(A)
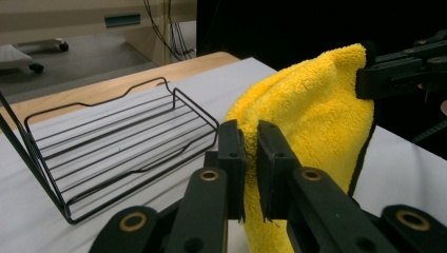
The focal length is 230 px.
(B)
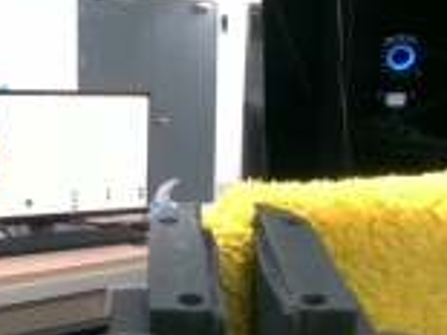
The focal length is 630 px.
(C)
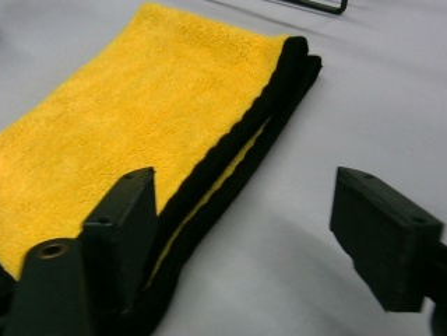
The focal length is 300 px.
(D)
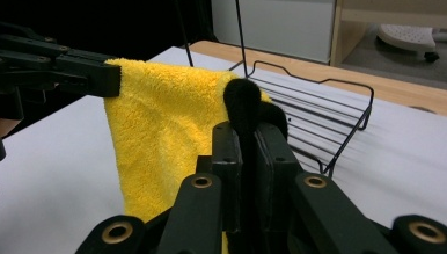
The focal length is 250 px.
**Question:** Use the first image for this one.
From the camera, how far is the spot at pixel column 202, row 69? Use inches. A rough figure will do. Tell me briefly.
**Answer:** It's roughly 22 inches from the lens.

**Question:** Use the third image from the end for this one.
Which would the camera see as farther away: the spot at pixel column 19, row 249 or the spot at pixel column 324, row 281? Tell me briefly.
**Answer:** the spot at pixel column 19, row 249

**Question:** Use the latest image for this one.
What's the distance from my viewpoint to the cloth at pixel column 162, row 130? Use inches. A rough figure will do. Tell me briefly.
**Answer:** Close to 7 inches.

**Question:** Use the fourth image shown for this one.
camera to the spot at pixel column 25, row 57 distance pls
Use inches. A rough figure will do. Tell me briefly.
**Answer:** 6 inches, roughly.

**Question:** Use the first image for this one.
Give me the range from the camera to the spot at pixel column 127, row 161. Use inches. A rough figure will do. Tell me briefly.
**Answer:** Roughly 12 inches.

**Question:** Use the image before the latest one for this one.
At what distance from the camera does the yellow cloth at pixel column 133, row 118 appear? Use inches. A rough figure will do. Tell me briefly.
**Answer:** Somewhere near 7 inches.

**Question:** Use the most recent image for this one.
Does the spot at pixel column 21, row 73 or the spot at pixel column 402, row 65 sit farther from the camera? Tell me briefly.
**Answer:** The spot at pixel column 402, row 65 is farther.

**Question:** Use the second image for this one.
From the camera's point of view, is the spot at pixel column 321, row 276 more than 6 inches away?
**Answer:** no

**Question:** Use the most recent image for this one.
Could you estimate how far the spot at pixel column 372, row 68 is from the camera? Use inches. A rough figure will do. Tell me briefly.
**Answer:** It's roughly 60 inches from the lens.

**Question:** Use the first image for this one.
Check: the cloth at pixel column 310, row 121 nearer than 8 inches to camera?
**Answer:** yes

